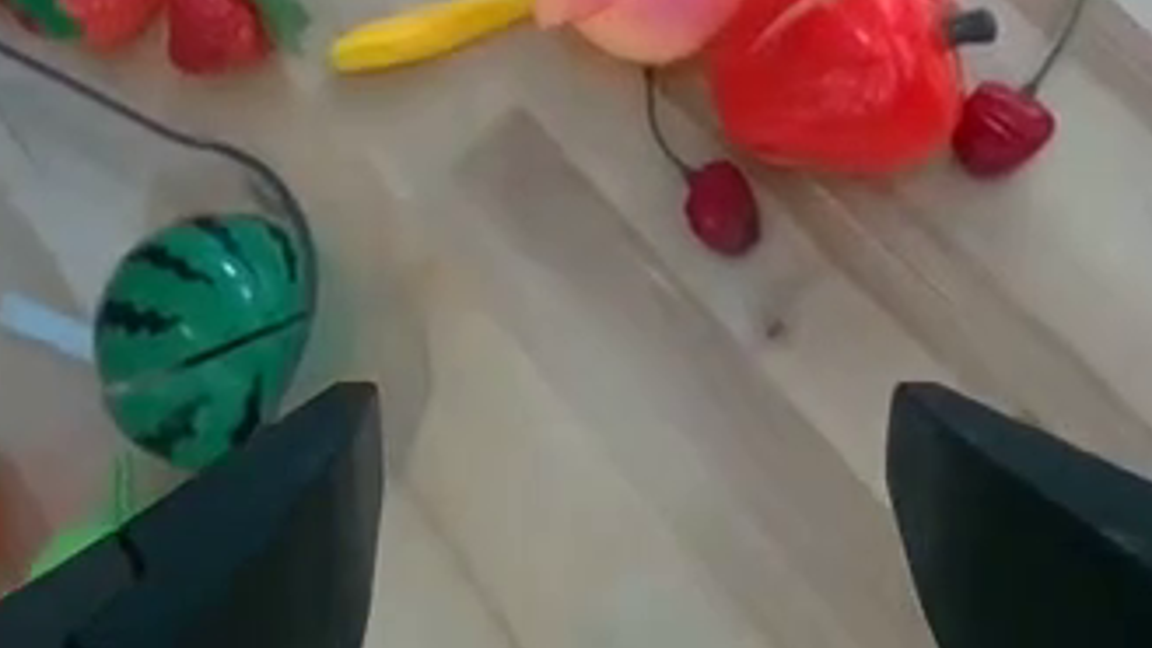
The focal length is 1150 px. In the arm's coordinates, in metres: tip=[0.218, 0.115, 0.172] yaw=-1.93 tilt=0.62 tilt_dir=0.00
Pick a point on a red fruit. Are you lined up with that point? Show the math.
Red fruit: at (723, 204)
Going straight down, the gripper lands at: (782, 462)
Offset right in the image ≈ -0.012 m
Offset up in the image ≈ 0.063 m
Image right, in the arm's axes = (cos(yaw), sin(yaw)) = (cos(-1.93), sin(-1.93)) = (-0.352, -0.936)
Image up, in the arm's axes = (-sin(yaw), cos(yaw)) = (0.936, -0.352)
Move = offset right × image right + offset up × image up = -0.012 × (-0.352, -0.936) + 0.063 × (0.936, -0.352) = (0.063, -0.011) m
New position = tip + move = (0.218, 0.115) + (0.063, -0.011) = (0.281, 0.104) m
Length of the move = √(0.063² + (-0.011)²) = 0.064 m
Lined up (within 0.02 m)? 0.064 ≥ 0.02, so no
